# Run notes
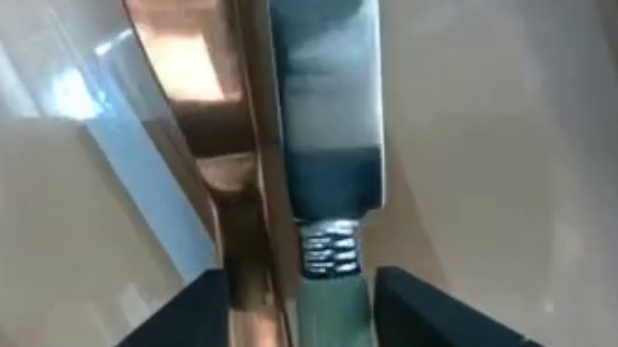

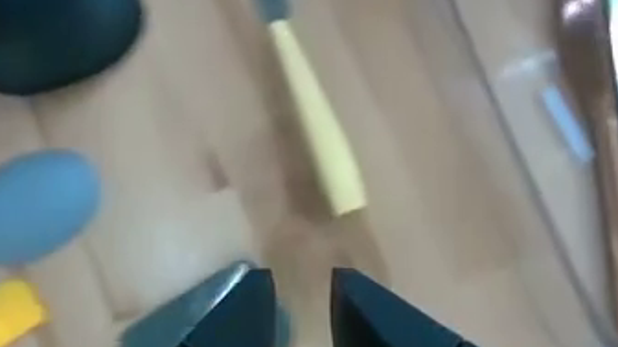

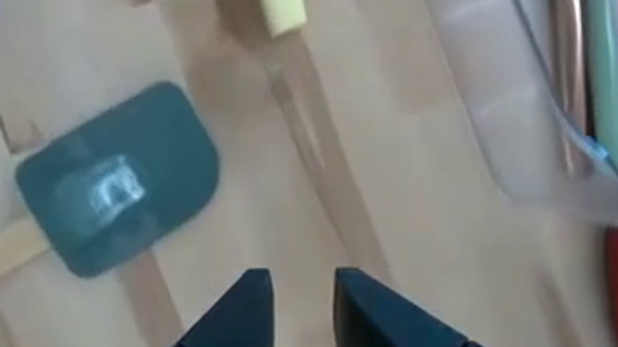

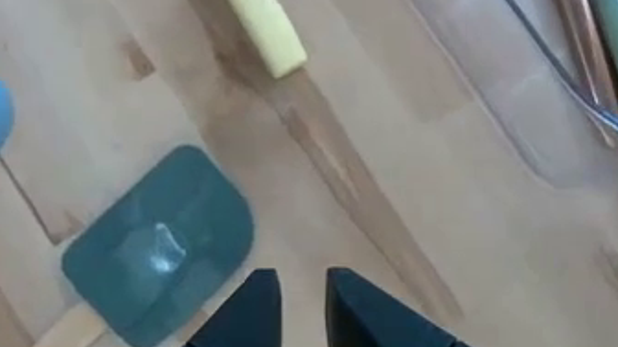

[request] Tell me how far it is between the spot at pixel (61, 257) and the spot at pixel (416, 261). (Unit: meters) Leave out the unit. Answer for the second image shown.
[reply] 0.191
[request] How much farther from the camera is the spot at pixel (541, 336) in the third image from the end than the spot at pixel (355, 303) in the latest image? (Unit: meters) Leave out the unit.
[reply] 0.228
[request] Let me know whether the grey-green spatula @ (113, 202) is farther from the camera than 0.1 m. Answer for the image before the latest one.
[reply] yes
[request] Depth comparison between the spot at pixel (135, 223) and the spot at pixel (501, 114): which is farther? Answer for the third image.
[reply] spot at pixel (501, 114)
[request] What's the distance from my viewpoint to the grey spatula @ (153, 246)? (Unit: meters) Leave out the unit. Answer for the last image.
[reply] 0.267
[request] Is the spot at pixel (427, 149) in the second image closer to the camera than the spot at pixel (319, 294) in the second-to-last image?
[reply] no
